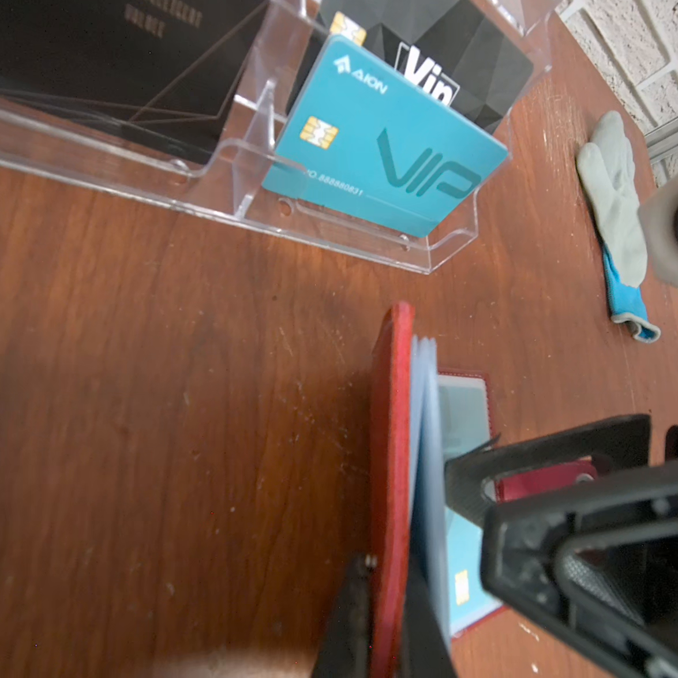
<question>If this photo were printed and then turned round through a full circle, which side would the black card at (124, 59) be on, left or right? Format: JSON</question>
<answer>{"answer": "left"}</answer>
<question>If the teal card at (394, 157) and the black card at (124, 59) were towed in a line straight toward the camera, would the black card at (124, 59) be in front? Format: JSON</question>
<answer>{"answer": "yes"}</answer>
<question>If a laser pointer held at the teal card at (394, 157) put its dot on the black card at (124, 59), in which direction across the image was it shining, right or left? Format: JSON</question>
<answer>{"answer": "left"}</answer>
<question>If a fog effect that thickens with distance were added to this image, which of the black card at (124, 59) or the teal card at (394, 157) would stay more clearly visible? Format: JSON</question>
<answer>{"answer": "the black card"}</answer>
